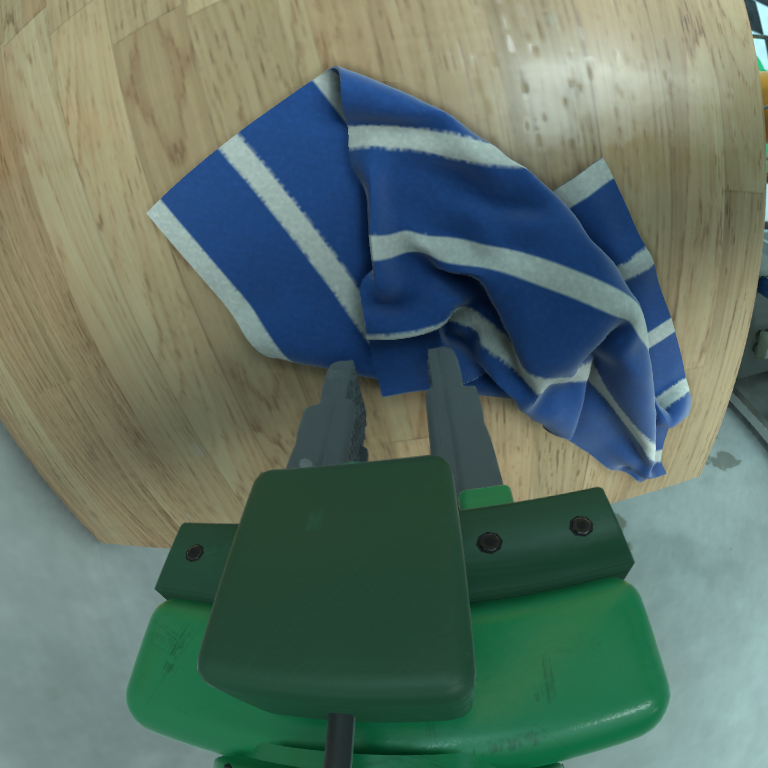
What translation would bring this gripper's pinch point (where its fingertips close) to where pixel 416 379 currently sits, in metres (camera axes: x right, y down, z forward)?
(0.011, -0.002, 0.031)

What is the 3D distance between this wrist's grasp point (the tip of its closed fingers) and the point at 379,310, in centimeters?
3.3

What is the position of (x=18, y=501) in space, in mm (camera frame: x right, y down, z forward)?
(-356, 115, 242)

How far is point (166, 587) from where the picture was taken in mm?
64

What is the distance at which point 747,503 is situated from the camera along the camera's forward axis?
0.675 m

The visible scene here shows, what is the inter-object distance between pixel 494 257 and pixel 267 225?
10.0 centimetres

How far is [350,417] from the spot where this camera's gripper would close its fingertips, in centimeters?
4.0

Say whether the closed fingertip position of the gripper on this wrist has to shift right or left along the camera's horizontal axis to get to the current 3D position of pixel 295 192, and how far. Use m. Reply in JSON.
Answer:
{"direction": "left", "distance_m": 0.043}

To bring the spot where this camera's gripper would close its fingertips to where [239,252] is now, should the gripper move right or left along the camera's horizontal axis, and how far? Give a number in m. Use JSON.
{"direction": "left", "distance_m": 0.073}

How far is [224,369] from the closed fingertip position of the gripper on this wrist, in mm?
104

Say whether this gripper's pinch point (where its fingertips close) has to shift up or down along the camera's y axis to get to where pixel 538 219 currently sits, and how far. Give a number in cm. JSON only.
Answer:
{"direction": "up", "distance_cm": 6.5}

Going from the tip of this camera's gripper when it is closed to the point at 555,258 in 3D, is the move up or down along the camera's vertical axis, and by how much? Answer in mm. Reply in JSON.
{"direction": "up", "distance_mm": 49}

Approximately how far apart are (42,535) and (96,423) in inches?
7.26

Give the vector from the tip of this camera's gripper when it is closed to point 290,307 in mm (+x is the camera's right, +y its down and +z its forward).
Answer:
(-49, -36, 20)

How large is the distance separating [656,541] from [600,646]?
0.984 meters

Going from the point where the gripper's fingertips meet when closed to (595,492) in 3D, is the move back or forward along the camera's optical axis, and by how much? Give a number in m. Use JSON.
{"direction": "back", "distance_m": 0.091}

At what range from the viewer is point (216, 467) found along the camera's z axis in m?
0.246

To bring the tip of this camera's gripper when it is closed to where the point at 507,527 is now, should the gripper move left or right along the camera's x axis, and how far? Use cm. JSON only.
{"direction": "right", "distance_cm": 1.8}

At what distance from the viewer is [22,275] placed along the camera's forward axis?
0.165 metres

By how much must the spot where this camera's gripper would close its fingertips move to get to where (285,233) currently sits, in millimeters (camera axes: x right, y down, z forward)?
(-49, -67, 2)
